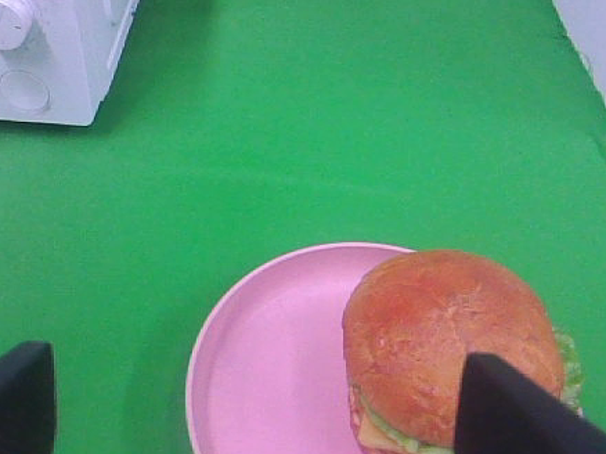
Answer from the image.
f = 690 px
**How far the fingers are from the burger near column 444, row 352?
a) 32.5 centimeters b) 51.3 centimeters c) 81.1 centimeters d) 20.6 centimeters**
d

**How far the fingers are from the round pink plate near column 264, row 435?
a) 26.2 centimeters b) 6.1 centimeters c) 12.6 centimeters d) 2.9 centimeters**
a

